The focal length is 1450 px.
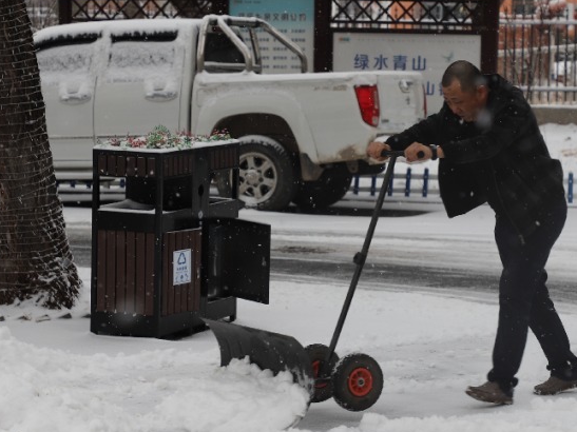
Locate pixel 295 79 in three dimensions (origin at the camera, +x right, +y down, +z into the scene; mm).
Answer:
(77, -1417, 15047)

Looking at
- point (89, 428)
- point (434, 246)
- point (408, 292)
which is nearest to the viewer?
point (89, 428)

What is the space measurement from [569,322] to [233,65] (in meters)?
6.86

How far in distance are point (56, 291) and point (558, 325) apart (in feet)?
11.6

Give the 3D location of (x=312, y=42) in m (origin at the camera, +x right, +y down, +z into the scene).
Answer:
(0.31, -2.21, 18.49)

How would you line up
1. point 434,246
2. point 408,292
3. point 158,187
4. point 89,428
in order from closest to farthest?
1. point 89,428
2. point 158,187
3. point 408,292
4. point 434,246

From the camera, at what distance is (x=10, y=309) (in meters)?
9.46

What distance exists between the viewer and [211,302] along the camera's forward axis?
9.24 metres

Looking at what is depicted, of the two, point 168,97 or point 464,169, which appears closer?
point 464,169

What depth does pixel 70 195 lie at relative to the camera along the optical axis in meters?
17.6

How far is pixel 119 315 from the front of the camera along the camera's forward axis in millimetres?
8884

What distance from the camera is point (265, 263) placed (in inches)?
360

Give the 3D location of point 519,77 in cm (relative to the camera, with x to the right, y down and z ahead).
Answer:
(414, -248, 2593)

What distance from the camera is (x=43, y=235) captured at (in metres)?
9.60

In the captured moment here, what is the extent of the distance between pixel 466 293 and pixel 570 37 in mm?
16845

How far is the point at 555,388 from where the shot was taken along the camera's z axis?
7612 mm

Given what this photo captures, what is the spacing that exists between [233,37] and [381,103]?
180 cm

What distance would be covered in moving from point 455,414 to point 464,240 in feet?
22.1

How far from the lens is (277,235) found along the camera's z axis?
13938mm

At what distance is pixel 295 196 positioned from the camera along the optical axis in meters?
16.1

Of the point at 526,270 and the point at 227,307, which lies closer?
the point at 526,270

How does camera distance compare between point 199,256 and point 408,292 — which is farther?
point 408,292

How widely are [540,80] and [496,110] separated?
728 inches
